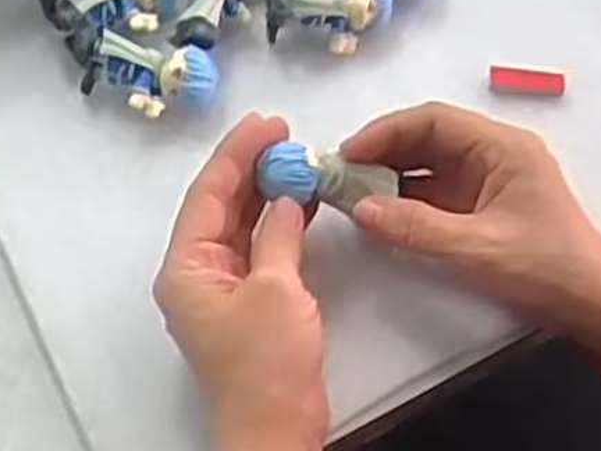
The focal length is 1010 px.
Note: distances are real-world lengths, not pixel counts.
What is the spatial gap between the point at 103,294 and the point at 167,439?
71mm

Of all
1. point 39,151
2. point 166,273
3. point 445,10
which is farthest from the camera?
point 445,10

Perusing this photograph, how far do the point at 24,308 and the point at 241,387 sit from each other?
12.3 cm

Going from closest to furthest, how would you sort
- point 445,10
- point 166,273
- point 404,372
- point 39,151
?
point 166,273 → point 404,372 → point 39,151 → point 445,10

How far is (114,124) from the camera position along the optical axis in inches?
18.80

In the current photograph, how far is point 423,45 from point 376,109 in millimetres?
44

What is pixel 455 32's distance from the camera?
519mm

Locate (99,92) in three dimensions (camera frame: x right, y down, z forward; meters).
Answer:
(-0.097, -0.064, 0.487)

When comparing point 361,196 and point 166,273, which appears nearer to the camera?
point 166,273

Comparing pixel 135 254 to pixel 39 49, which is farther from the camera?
pixel 39 49

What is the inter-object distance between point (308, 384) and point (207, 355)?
3.9cm

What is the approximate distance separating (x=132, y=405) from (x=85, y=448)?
0.025 metres

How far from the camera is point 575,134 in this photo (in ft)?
1.616

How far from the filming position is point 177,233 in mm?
389

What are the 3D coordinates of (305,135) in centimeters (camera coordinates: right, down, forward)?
(0.2, -4.4, 49.8)

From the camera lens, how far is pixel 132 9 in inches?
19.50

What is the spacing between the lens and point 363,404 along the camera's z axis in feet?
1.366

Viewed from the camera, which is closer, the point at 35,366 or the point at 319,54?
the point at 35,366

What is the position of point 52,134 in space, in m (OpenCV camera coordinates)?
(-0.116, -0.043, 0.473)

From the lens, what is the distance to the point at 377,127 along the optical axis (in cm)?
41.8

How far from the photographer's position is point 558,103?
50.3 cm

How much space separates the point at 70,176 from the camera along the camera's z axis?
46.1 centimetres

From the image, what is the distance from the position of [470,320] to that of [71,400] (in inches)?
6.75
